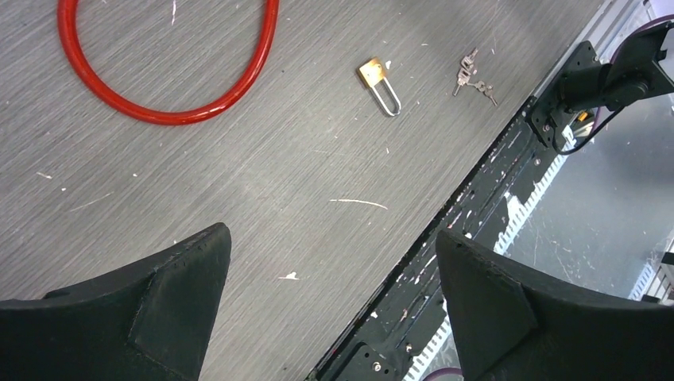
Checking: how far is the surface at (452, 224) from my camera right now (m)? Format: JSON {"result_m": 0.480}
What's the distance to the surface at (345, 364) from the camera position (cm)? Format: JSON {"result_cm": 41.4}
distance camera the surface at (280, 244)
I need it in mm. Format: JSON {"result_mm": 380}
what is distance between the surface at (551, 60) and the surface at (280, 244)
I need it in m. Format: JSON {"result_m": 0.520}
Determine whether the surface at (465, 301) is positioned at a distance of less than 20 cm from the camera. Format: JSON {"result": true}
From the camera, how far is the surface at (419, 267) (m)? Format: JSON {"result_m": 0.458}
